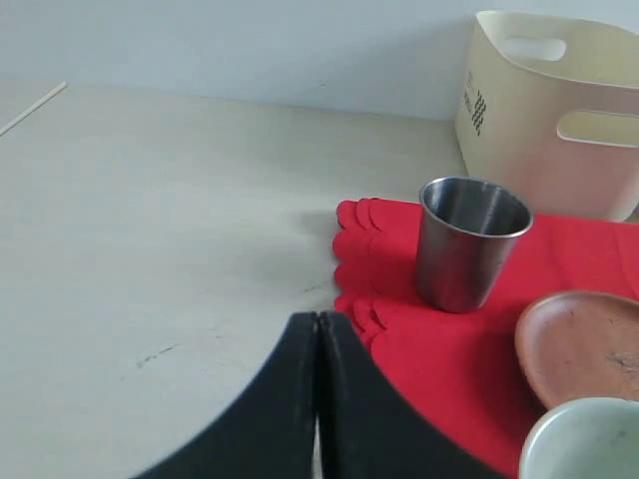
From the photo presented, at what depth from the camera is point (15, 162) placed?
50.6 centimetres

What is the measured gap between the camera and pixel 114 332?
33.7 cm

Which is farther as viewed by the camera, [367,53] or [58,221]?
[367,53]

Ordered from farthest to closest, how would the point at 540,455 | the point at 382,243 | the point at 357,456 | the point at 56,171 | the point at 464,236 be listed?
the point at 56,171
the point at 382,243
the point at 464,236
the point at 540,455
the point at 357,456

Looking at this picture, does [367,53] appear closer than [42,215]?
No

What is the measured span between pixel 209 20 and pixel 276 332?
17.17 inches

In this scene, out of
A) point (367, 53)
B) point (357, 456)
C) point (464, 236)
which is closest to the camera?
point (357, 456)

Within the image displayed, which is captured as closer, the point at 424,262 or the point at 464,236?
the point at 464,236

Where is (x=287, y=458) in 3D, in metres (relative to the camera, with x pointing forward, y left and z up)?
(0.061, 0.004, -0.030)

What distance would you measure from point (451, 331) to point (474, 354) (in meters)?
0.02

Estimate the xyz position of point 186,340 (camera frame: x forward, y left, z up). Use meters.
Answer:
(0.335, 0.089, -0.084)

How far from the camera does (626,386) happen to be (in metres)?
0.32

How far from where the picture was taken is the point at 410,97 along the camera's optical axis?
65.7cm

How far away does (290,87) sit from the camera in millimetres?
660

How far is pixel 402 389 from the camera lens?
1.032ft

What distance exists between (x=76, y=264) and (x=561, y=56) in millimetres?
588

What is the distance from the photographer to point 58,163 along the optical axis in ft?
1.68

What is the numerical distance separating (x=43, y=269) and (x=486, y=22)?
517mm

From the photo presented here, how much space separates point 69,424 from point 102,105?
0.46 m

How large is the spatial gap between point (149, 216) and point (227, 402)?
0.692 ft

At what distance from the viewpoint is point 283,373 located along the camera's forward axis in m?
0.09

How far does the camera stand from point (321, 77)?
648mm

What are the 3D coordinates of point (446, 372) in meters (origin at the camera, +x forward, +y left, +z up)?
(0.328, -0.086, -0.103)
